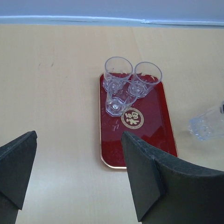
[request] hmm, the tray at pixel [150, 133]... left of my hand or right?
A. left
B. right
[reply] B
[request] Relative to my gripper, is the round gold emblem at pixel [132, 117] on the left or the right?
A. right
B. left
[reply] A
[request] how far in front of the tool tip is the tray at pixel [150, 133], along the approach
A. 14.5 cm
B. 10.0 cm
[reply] A
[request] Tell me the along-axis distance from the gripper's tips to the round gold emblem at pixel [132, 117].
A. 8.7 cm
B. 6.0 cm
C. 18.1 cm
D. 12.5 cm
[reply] C
